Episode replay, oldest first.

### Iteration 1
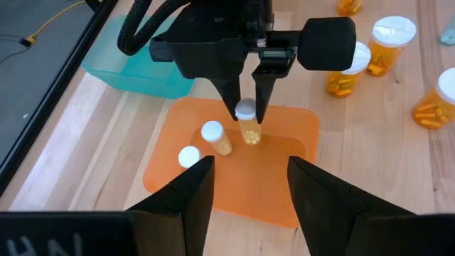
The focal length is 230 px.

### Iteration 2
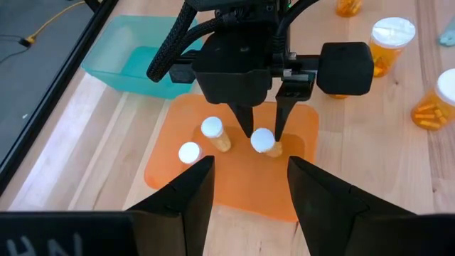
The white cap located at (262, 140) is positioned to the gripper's right.

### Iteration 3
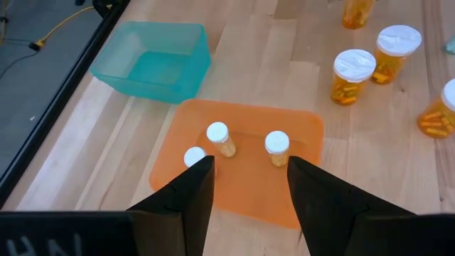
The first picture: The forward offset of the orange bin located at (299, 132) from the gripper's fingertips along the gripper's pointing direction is nineteen centimetres.
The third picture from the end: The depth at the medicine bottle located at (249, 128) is twenty-seven centimetres.
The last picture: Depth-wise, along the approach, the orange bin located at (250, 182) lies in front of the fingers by seventeen centimetres.
